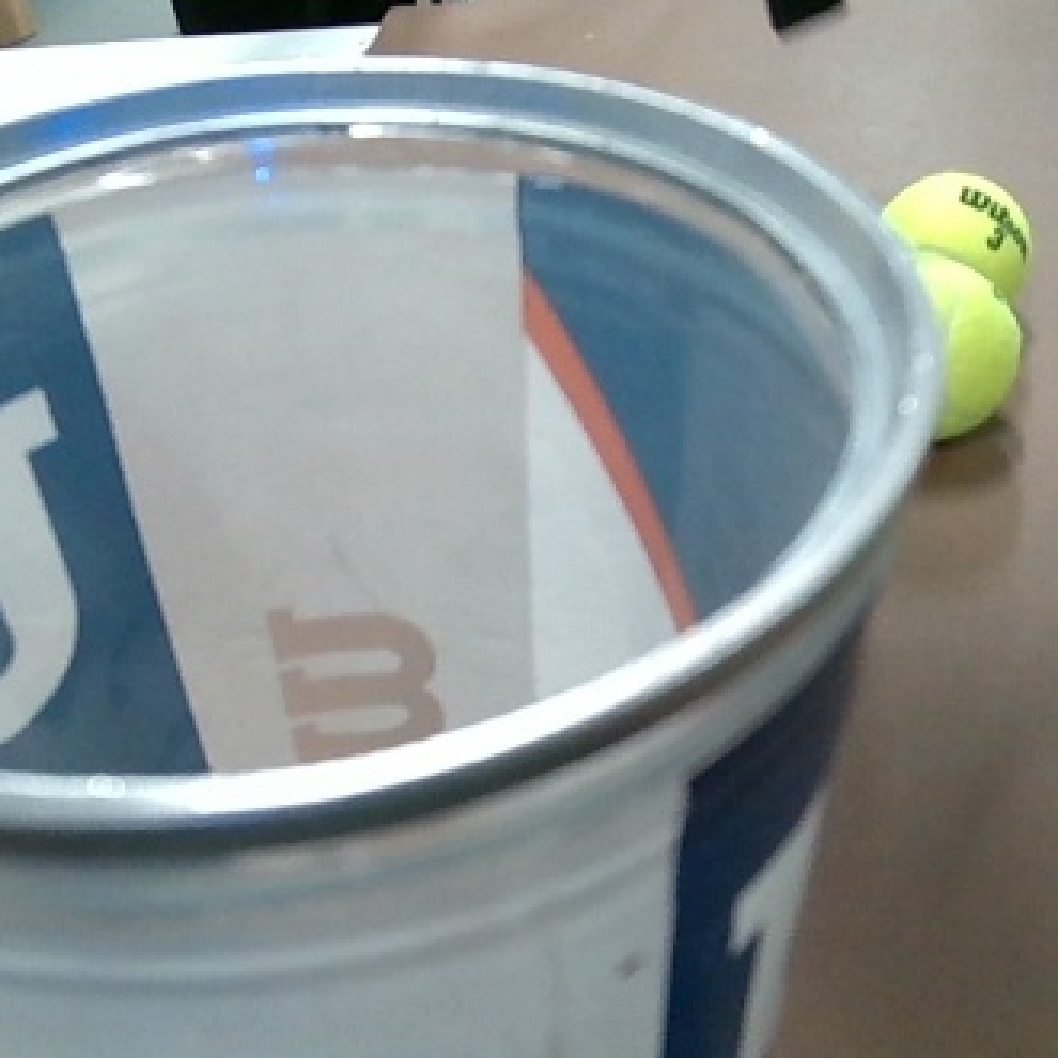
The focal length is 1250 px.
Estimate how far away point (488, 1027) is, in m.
0.076
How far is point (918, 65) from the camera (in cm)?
83.4
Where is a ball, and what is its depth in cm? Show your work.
Position in the image: (963, 216)
Edge pixels: (907, 188), (1028, 255)
Size in the image = √((1028 − 907)² + (255 − 188)²) = 138 px
Actual size ≈ 5.9 cm
Distance = focal length × actual size / size in the image = 1250 × 5.9 / 138 = 53.4 cm
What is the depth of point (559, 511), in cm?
14.5
